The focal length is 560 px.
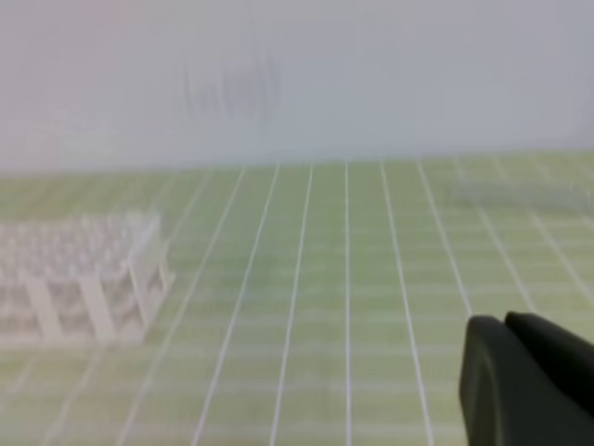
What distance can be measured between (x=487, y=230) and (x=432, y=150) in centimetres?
24.3

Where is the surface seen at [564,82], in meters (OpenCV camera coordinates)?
(0.356, -0.201, 0.729)

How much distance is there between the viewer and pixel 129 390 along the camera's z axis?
0.396 meters

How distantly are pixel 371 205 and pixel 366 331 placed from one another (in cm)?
23.6

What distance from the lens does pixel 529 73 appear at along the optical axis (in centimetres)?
72.8

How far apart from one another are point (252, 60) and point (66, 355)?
468 millimetres

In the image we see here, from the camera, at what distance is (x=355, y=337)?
42.9 centimetres

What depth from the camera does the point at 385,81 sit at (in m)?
0.747

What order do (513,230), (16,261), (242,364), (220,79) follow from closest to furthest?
(242,364), (16,261), (513,230), (220,79)

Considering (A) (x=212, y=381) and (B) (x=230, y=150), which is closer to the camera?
(A) (x=212, y=381)

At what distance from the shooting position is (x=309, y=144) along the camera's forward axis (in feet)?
2.613

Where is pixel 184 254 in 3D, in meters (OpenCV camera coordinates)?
(-0.104, 0.015, 0.571)

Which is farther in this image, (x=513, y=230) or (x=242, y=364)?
(x=513, y=230)

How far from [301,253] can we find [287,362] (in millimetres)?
163

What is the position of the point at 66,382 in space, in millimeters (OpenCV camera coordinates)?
(-159, 103, 409)

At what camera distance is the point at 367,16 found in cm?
71.1

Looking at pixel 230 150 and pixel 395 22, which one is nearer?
pixel 395 22

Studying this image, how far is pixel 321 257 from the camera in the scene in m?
0.542

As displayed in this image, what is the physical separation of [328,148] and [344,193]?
0.139m

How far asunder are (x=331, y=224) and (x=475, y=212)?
0.154 metres

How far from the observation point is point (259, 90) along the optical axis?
76.7 centimetres

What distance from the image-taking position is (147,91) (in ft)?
2.562

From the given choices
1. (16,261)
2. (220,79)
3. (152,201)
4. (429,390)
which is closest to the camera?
(429,390)
